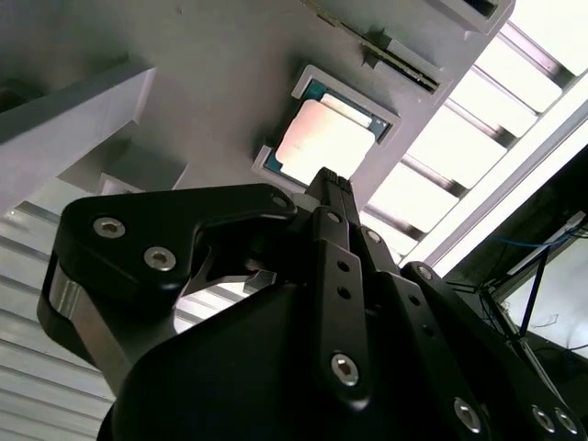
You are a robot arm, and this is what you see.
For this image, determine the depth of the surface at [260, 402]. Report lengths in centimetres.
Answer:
It's 6.0 cm away.
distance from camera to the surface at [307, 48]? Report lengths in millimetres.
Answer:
181 mm.
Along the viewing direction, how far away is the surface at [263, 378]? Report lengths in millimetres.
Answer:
The camera is 64 mm from the surface at [263, 378].
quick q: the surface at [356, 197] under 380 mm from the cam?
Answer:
yes
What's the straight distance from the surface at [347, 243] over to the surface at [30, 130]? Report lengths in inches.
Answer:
Around 4.0 in.
